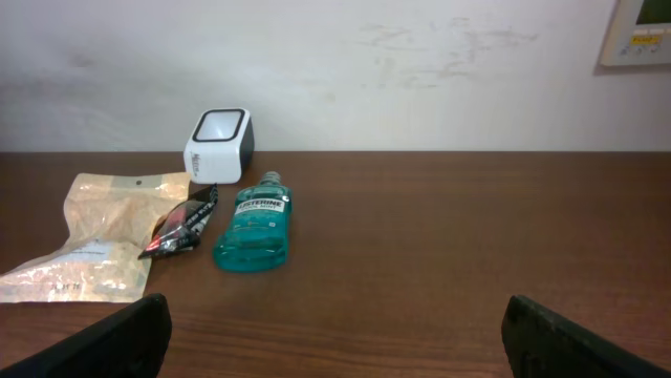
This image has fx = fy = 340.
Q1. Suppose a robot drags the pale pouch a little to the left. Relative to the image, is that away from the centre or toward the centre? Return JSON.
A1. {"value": "away from the centre"}

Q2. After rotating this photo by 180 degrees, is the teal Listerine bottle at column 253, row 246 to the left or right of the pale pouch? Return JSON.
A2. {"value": "left"}

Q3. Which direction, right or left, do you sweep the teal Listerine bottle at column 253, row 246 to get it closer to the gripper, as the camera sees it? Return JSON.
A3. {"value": "right"}

